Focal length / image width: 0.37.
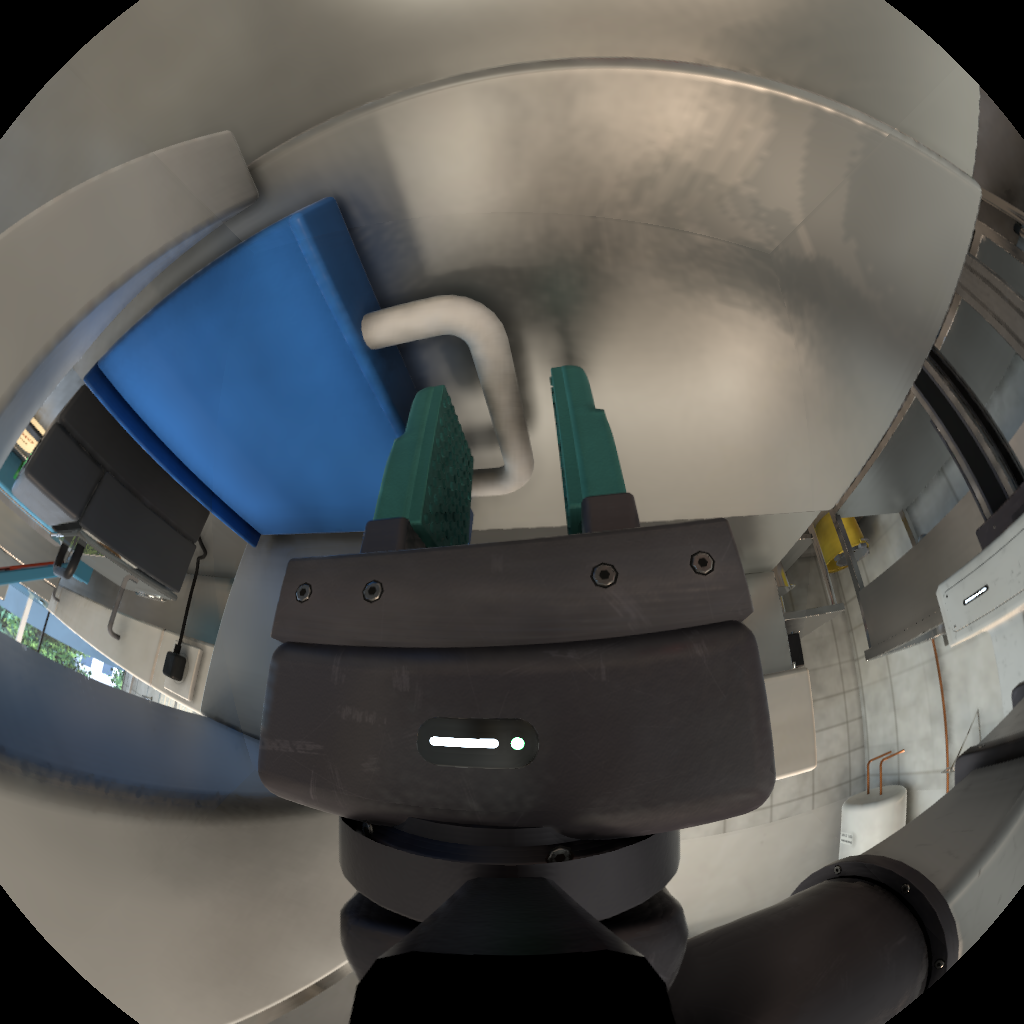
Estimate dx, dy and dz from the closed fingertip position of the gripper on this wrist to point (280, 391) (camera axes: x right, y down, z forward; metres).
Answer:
(-0.091, -0.016, 0.000)

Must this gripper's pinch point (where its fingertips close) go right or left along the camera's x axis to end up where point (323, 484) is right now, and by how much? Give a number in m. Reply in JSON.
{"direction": "left", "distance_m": 0.095}

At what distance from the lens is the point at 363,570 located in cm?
7.2

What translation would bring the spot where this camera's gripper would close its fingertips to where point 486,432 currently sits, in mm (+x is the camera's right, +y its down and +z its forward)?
(-10, -2, 35)

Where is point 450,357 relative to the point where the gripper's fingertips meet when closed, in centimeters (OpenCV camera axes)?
(-2.1, -2.4, 0.3)

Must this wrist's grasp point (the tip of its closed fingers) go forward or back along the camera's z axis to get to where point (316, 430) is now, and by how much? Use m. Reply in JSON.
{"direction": "forward", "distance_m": 0.019}

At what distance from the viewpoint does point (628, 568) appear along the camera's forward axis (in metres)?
0.063

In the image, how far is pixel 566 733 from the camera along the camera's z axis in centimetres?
4.9

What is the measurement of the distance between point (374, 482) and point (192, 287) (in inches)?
4.80

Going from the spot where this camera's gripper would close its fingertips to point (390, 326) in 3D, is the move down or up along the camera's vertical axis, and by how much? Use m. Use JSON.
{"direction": "up", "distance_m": 0.021}

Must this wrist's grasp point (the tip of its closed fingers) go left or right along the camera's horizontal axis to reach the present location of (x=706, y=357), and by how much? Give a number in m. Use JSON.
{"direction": "right", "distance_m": 0.073}

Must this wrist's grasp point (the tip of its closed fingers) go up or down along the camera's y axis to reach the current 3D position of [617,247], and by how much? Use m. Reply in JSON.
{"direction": "up", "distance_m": 0.046}

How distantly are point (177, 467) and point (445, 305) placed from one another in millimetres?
196

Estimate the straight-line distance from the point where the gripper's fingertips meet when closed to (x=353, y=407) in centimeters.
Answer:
6.1

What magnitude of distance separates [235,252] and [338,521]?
160mm

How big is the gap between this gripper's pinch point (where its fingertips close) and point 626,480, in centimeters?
8.3

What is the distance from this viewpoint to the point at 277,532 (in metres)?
0.229

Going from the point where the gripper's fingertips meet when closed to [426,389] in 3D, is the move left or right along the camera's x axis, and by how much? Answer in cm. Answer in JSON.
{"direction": "left", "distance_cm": 2.5}

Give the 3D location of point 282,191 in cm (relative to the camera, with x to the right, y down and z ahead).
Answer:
(-7.0, -9.8, 7.2)

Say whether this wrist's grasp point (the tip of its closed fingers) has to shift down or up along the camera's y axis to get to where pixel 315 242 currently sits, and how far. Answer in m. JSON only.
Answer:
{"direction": "up", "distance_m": 0.037}
